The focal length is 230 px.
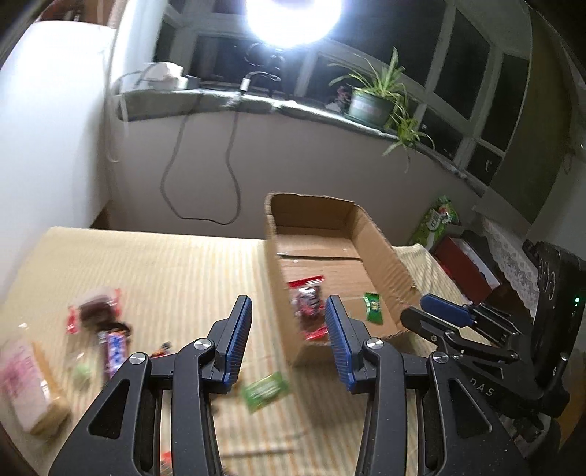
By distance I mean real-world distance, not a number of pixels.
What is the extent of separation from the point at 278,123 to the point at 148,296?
49.0 centimetres

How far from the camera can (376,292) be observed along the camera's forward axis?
1.059ft

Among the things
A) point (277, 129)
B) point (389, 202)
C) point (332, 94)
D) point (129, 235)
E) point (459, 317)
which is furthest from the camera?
point (332, 94)

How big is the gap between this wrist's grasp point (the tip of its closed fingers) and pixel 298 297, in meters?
0.129

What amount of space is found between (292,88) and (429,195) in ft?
3.110

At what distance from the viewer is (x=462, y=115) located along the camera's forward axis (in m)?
1.249

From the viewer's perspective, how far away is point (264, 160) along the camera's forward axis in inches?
22.73

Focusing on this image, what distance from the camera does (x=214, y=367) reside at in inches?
2.74

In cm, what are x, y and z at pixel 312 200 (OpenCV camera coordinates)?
(4.1, -7.3, 38.4)

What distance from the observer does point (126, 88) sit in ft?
1.204

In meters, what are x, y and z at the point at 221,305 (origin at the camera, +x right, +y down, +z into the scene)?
(-0.079, 0.073, 0.251)

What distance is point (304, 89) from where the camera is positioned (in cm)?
108.4

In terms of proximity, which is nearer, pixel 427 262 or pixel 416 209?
pixel 427 262

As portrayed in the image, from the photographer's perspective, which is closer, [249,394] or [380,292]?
[249,394]

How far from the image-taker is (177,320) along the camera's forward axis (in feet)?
0.715

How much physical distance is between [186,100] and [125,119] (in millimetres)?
175

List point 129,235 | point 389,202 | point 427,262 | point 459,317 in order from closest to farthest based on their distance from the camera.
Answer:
1. point 459,317
2. point 129,235
3. point 427,262
4. point 389,202

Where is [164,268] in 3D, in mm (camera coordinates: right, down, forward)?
(-164, 33, 264)

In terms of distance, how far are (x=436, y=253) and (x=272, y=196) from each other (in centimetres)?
81.8

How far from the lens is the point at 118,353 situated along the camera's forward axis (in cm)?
15.0

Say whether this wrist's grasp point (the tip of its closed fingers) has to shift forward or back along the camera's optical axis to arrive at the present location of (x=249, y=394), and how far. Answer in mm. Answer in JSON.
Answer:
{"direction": "forward", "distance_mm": 47}

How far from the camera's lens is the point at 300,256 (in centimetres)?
34.5

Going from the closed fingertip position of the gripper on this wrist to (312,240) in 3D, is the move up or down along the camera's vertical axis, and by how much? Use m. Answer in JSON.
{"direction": "up", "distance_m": 0.040}

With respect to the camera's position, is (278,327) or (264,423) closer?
(264,423)

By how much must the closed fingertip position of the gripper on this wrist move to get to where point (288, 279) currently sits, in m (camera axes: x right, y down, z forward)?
(-0.001, 0.014, 0.175)

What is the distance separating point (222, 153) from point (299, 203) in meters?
0.294

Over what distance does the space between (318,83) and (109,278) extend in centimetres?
135.3
